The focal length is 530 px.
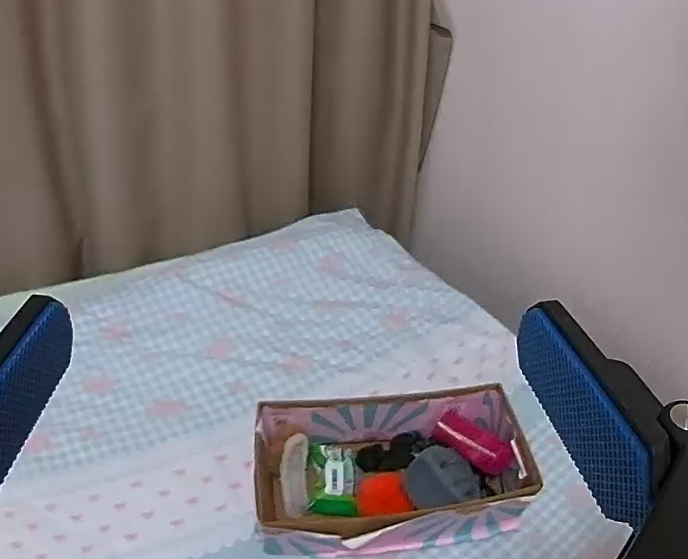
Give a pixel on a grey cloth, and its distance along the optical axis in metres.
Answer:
(440, 475), 0.591 metres

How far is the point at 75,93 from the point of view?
782 mm

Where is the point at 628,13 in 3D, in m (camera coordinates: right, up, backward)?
(0.441, 0.367, -0.645)

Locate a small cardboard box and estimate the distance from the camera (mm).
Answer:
[526, 462], 596 mm

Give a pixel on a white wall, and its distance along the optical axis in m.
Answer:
(686, 11), 0.567 m

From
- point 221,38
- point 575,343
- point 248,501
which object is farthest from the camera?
point 221,38

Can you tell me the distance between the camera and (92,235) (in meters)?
0.965

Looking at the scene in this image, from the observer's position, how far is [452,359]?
0.850 metres

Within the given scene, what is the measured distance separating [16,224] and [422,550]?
82.1 cm

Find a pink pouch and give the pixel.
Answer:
[472,441]

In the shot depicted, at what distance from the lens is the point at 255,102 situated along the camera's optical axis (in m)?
0.960

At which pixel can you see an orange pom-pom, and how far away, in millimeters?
[381,495], 603 millimeters

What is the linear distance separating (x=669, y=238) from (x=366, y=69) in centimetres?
68.7

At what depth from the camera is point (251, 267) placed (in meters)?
0.937

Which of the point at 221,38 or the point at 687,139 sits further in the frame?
the point at 221,38

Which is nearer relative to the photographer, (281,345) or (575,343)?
(575,343)

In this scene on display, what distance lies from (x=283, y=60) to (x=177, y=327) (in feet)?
1.722

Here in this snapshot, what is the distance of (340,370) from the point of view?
827 millimetres

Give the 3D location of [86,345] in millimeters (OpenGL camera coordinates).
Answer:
(-399, -120, -773)

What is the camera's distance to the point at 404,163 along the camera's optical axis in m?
1.160

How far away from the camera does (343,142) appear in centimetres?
114.4

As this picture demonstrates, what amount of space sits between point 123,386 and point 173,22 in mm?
596
